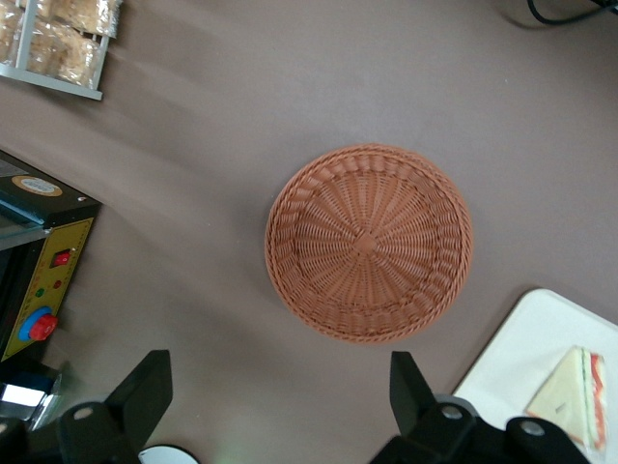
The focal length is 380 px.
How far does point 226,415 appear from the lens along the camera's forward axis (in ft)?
2.207

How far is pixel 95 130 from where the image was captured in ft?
1.904

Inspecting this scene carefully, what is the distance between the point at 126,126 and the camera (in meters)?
0.576

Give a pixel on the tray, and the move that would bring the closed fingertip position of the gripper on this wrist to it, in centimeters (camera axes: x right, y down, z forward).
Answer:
(527, 359), offset (36.5, 14.7, 44.5)

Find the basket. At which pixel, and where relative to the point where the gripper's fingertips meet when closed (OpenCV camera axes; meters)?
[368, 242], offset (0.099, -0.045, 0.410)

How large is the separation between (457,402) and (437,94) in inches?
19.62

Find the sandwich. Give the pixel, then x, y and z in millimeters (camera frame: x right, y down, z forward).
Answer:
(575, 397), at (399, 243, 562)

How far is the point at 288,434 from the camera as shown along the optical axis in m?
0.672

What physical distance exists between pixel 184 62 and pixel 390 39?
30.0 cm

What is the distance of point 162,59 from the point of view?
55.2 cm

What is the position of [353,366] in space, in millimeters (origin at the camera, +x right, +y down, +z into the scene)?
(72, 220, 635)

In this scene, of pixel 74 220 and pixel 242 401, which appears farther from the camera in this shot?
pixel 242 401

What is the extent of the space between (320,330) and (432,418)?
1.555 ft

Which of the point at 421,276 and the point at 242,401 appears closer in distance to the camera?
the point at 421,276

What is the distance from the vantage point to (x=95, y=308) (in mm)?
645

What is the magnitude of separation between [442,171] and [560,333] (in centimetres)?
32.7

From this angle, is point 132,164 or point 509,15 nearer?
point 509,15

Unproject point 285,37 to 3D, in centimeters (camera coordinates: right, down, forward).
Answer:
(-3.8, -28.6, 53.4)

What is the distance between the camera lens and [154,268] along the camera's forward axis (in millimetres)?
622

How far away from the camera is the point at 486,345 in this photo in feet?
2.004
